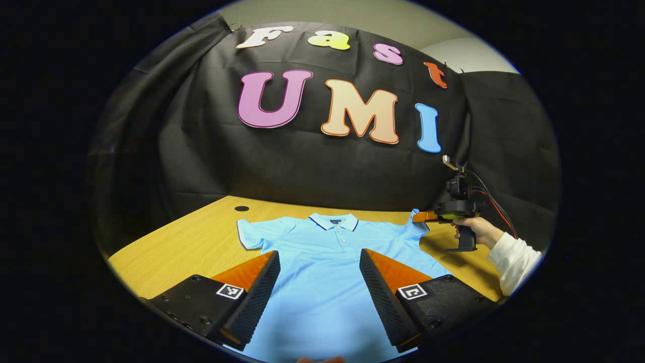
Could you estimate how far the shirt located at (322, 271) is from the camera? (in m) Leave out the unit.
0.239
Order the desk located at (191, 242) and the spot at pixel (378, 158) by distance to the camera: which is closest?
desk located at (191, 242)
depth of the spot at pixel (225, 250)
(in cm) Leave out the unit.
25.3
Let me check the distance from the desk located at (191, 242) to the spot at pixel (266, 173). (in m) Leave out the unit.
0.443
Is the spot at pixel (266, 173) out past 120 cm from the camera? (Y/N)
N.
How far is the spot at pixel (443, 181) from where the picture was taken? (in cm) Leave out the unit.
65.2
